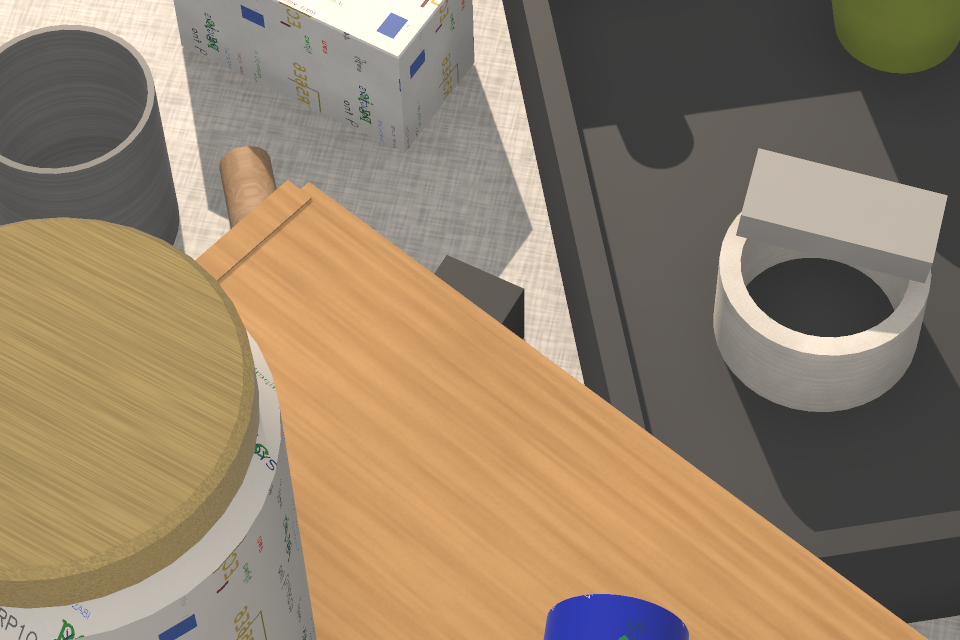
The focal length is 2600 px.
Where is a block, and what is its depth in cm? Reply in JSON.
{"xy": [842, 215], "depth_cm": 115.5}
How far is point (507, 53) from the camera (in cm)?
130.5
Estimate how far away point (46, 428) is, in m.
0.494
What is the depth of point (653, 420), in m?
1.182
